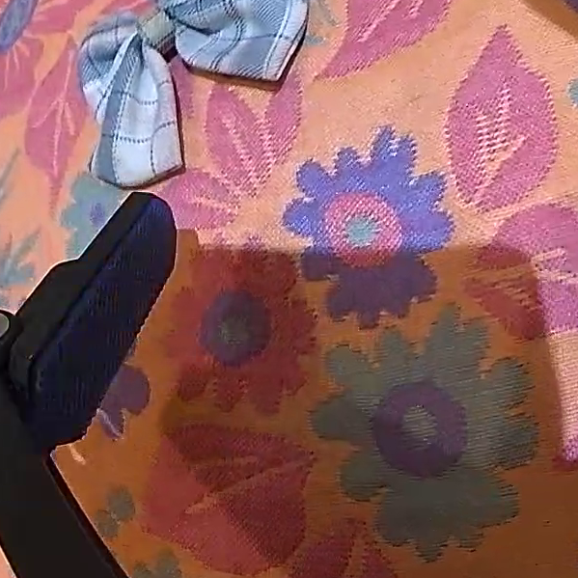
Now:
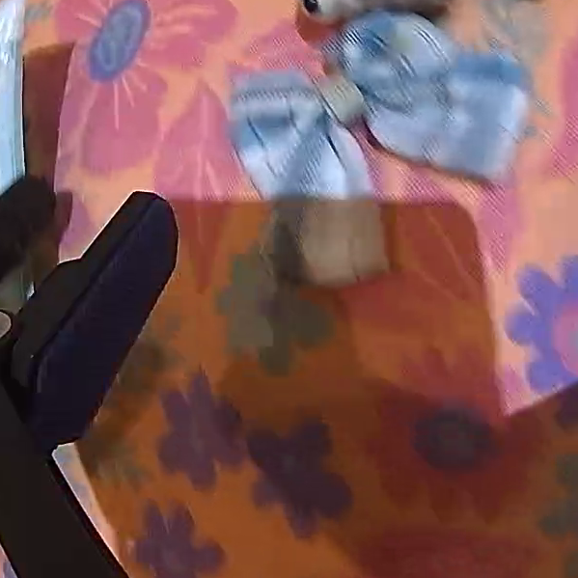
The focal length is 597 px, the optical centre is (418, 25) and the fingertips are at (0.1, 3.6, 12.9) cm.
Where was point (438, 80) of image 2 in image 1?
out of view
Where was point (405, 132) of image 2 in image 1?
[203, 48]
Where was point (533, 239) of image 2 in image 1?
[312, 136]
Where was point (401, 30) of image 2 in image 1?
out of view
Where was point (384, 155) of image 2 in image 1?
[191, 72]
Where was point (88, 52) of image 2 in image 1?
out of view
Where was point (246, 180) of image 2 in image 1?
[90, 111]
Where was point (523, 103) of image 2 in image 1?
[304, 13]
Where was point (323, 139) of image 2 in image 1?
[136, 58]
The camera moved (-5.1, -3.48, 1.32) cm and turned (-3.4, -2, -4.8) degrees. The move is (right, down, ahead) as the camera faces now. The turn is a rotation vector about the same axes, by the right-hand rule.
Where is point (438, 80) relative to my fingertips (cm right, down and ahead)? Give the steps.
In image 1: out of view, so can't triangulate
Depth ≈ 15.0 cm
Right of the camera = (x - centre x) × depth / focal length = (438 - 418) × 15.0 / 597 = 0.5 cm
Down from the camera = (y - centre y) × depth / focal length = (80 - 25) × 15.0 / 597 = 1.4 cm
From the fingertips = (right, down, depth) - fingertips = (0.5, 1.4, 15.0) - (0.1, 3.6, 12.9) = (0.4, -2.2, 2.1) cm
Is that point where the fingertips would close? no
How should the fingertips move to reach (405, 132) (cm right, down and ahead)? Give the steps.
In image 1: (203, 48)
Lens distortion: small
With the camera's turn undone = (203, 48) rotated by (3.4, 2, 4.8) degrees = (226, -4)
Shift in x = 226 - 405 = -179 px
Pixels from centre = 226 - 418 = -192 px
Depth = (focal length × move right - pixels from centre × move ahead) / shift = (597 × (-5.1) - (-192) × 1.32) / (-179) = (-3044.7 - (-253.44)) / (-179) = -2791.26 / (-179) = 15.6 cm
Right of the camera = (x - centre x) × depth / focal length = (405 - 418) × 15.6 / 597 = -0.3 cm
Down from the camera = (y - centre y) × depth / focal length = (132 - 25) × 15.6 / 597 = 2.8 cm
From the fingertips = (right, down, depth) - fingertips = (-0.3, 2.8, 15.6) - (0.1, 3.6, 12.9) = (-0.4, -0.8, 2.7) cm
Is that point where the fingertips would close? no
